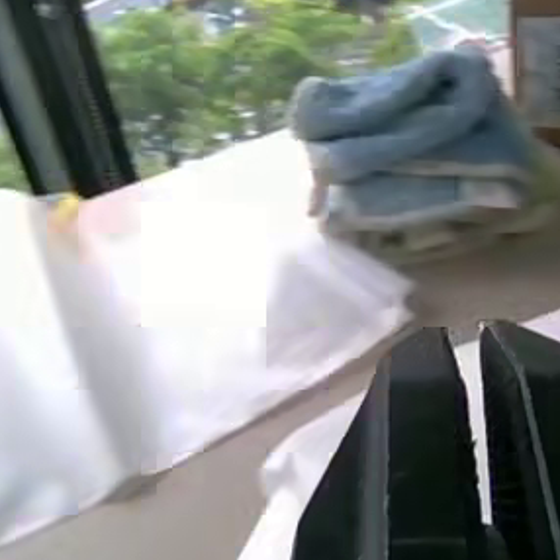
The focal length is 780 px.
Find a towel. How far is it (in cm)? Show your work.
Position in the image: (427, 167)
Edge pixels: (313, 180), (530, 135)
Apparent size = sqrt((530 - 313)^2 + (180 - 135)^2) = 222 px
Actual size ≈ 12.2 cm
Depth = focal length * actual size / apparent size = 780 * 12.2 / 222 = 42.9 cm
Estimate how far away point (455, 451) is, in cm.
6.8
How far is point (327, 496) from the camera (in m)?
0.070
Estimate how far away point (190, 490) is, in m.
0.287
